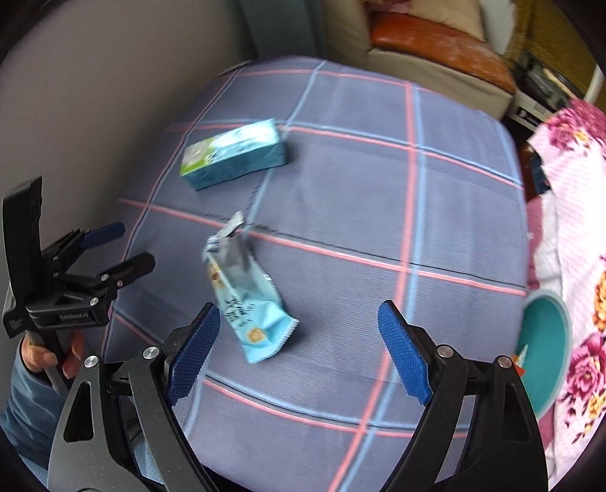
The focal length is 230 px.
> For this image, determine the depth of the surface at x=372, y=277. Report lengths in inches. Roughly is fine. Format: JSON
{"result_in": 8}
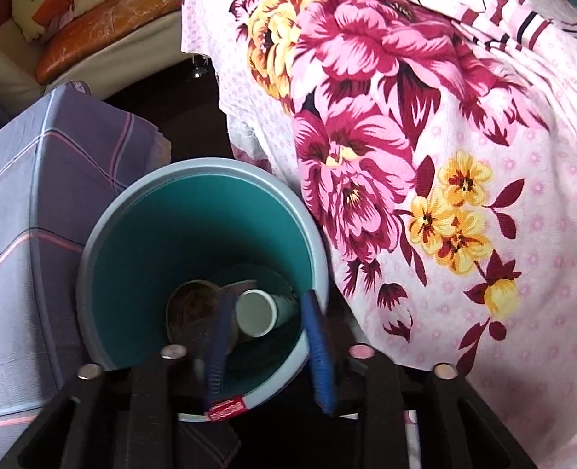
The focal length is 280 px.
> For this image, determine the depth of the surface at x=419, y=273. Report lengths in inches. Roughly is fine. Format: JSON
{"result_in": 5}
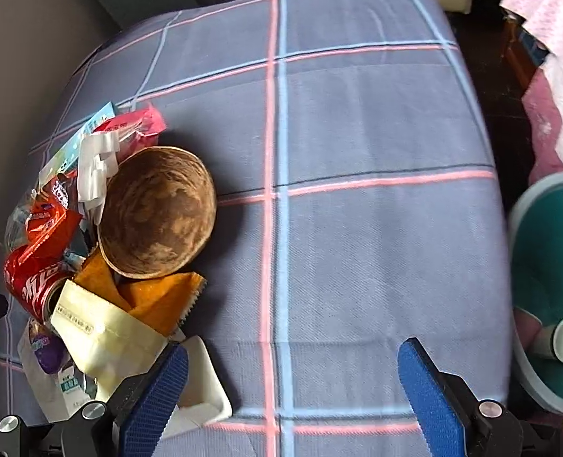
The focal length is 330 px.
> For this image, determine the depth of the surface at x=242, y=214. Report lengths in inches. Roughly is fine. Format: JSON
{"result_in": 9}
